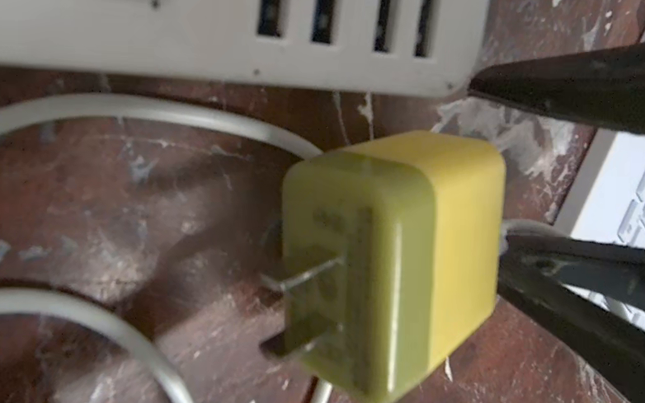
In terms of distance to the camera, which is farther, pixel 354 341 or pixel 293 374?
pixel 293 374

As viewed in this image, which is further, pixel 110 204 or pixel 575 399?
pixel 575 399

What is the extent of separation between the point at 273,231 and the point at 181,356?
31mm

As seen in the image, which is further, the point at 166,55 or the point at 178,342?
the point at 178,342

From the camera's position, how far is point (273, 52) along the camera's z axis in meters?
0.073

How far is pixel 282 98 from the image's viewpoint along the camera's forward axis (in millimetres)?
114

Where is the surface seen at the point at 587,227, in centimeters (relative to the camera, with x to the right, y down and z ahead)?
(8.8, 0.7, 21.0)

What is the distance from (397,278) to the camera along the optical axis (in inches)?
3.96

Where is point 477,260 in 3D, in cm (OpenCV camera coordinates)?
(3.1, 1.1, 12.4)

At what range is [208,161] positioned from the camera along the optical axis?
0.106 meters

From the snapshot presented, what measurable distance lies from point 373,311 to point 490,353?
109mm

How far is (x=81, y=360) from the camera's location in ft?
0.325

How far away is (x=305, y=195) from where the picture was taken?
0.352 feet

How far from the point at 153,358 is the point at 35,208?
34mm

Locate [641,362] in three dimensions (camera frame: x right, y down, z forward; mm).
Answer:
(63, 30, 130)

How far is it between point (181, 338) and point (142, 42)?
69mm

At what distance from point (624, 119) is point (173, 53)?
9.1cm

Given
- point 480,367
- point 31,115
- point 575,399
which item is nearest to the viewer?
point 31,115

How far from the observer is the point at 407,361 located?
0.108 meters

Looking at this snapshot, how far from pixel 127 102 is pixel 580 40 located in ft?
0.499

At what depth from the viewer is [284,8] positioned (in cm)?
7.4

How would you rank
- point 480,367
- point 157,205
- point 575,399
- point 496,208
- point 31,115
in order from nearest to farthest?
point 31,115
point 157,205
point 496,208
point 480,367
point 575,399

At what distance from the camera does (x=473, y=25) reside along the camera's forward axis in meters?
0.100
